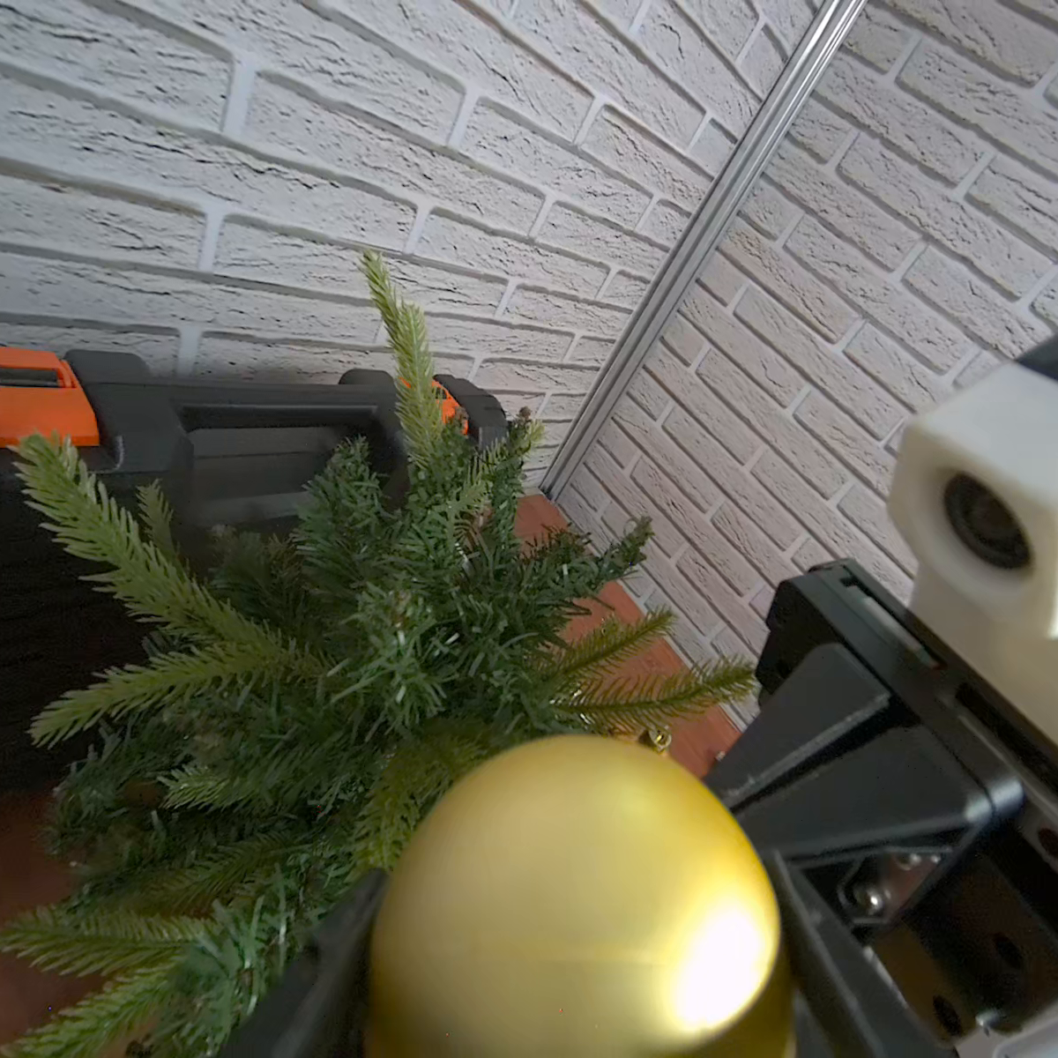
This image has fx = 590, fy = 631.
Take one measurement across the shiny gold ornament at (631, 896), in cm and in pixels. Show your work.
True size ≈ 5.2 cm
Edges: (385, 896), (773, 896)
Size in the image = 773 - 385 = 388 px
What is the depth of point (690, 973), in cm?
6.9
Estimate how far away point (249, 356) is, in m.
0.507
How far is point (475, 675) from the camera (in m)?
0.211
